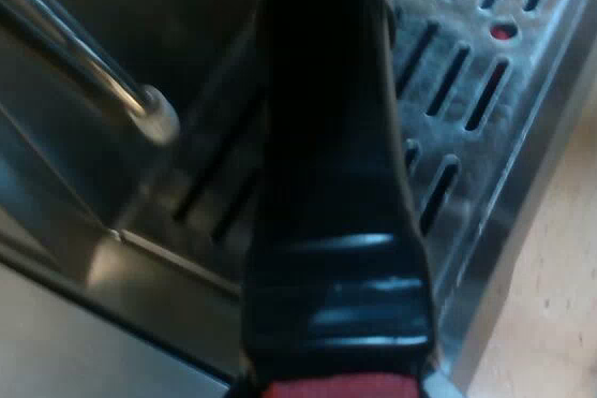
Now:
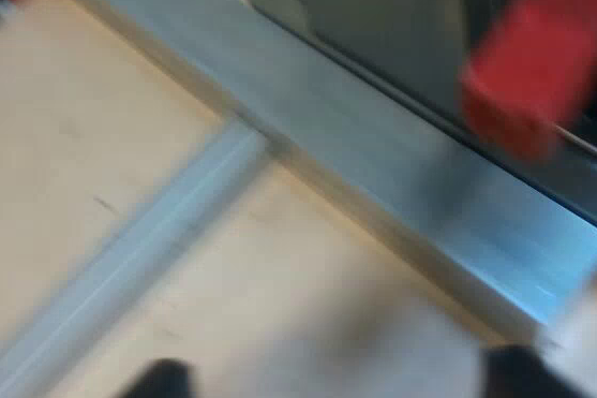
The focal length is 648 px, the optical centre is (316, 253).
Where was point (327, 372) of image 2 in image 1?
out of view
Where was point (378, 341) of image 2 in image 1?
out of view
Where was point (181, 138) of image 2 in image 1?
out of view
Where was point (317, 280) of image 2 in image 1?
out of view
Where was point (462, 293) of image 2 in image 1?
out of view
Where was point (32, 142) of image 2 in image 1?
out of view
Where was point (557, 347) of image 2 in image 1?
out of view
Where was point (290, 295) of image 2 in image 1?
out of view
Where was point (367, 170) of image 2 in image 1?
out of view
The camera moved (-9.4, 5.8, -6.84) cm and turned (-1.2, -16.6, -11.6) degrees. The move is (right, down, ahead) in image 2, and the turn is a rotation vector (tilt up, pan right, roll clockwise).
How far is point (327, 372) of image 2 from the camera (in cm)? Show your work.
Same point in image 1: out of view, so can't triangulate
Depth by eye ≈ 33.3 cm
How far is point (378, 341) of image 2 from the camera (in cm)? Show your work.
Same point in image 1: out of view, so can't triangulate
Depth by eye ≈ 33.4 cm
